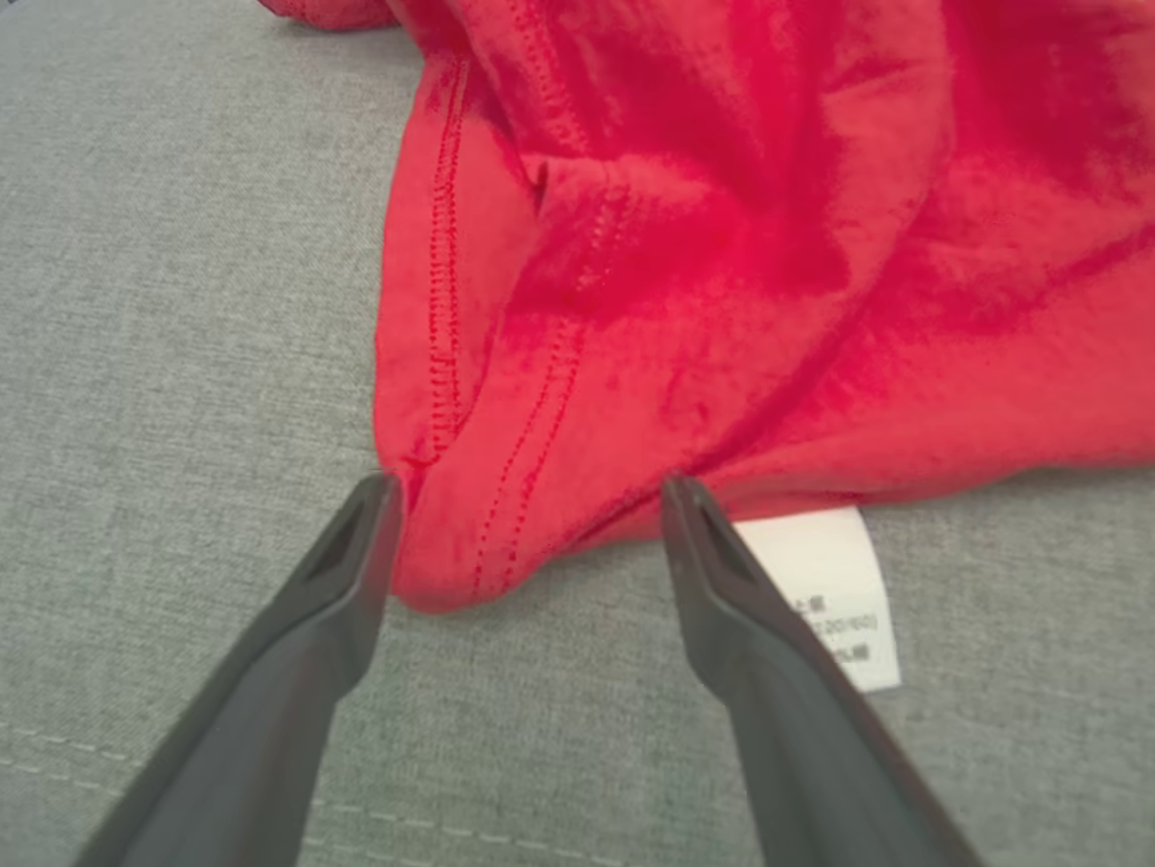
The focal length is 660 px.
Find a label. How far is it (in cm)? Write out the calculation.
Pixel: (832, 589)
Opposite edges: (793, 515), (900, 667)
Size in pixels = sqrt((900 - 793)^2 + (667 - 515)^2) = 186 px
True size: about 2.9 cm
Distance = focal length * true size / size in pixels = 660 * 2.9 / 186 = 10.3 cm
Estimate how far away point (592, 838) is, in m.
0.103
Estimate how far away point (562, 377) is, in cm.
12.3
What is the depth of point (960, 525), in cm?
11.5
